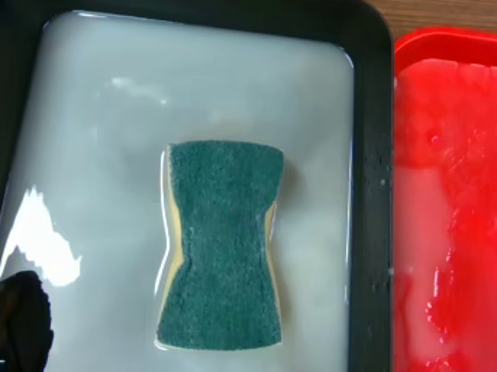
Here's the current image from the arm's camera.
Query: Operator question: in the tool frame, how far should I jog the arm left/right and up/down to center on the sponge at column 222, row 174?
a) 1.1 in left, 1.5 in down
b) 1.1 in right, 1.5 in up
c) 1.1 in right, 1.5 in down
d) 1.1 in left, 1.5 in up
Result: a
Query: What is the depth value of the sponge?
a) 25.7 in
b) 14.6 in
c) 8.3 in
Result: c
